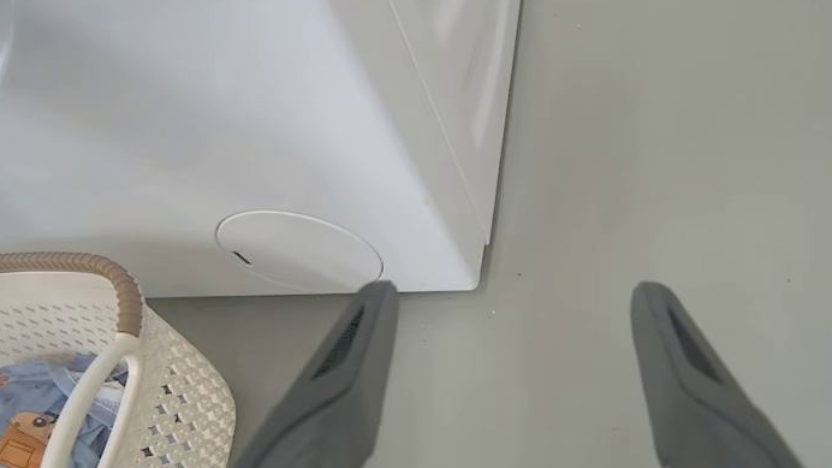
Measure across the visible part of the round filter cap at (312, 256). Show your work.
True span ≈ 10.8 cm
Edges: (216, 229), (380, 276)
Span in pixels = √((380 - 216)² + (276 - 229)²) = 171 px
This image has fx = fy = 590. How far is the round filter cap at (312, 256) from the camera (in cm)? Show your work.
Distance = focal length × true span / span in pixels = 590 × 10.8 / 171 = 37.3 cm
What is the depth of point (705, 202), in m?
0.419
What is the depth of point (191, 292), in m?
0.463
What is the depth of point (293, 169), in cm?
31.0
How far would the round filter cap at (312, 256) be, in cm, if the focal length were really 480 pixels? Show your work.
Distance = focal length × true span / span in pixels = 480 × 10.8 / 171 = 30.3 cm
